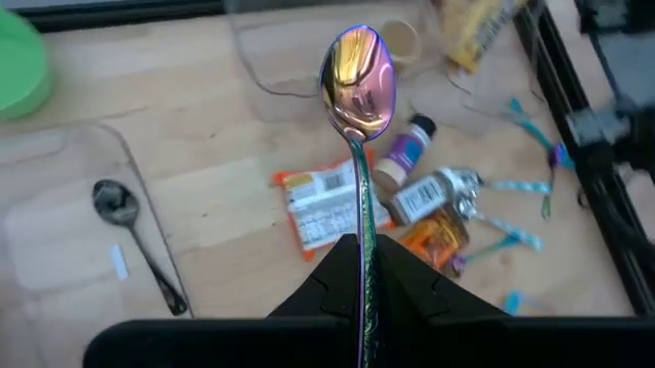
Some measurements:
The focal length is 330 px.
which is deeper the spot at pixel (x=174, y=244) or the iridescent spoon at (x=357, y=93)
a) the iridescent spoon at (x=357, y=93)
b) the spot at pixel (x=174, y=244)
b)
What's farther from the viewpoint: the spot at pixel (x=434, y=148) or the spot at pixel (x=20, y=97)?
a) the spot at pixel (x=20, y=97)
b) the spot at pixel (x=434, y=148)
b)
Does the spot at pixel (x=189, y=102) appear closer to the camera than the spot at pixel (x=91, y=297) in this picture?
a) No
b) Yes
a)
